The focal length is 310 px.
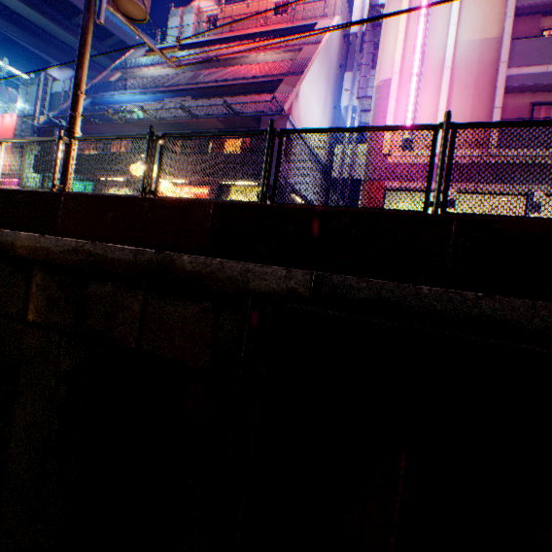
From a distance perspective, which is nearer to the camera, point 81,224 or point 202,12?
point 81,224

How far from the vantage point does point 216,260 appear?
377 cm

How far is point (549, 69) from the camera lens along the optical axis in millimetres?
10860

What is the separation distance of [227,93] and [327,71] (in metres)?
6.29

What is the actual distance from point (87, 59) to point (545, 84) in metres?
14.9

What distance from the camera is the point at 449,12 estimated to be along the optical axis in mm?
12346

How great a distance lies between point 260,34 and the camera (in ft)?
71.9

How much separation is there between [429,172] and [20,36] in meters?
53.6

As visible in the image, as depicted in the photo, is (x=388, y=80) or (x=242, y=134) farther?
(x=388, y=80)

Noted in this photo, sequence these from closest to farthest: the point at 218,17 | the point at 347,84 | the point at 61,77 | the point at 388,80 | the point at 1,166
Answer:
the point at 1,166 → the point at 388,80 → the point at 347,84 → the point at 218,17 → the point at 61,77

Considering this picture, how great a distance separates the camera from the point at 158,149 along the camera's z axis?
18882mm

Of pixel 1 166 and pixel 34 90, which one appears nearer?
pixel 1 166

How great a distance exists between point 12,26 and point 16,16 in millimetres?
1320

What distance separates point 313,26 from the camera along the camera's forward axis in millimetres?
20400

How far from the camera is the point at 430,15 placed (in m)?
12.6

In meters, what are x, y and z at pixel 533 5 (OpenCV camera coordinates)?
(9.86, -10.38, 11.13)

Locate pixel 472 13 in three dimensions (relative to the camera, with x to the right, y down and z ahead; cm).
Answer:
(807, -1076, 1201)

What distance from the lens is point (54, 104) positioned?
25308 mm

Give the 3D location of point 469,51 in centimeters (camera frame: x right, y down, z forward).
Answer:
(793, -915, 1204)

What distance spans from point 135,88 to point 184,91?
410cm

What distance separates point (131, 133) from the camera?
776 inches

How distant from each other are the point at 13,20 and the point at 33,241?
4894 cm

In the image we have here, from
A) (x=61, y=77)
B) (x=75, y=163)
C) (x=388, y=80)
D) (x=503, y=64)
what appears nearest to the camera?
(x=75, y=163)
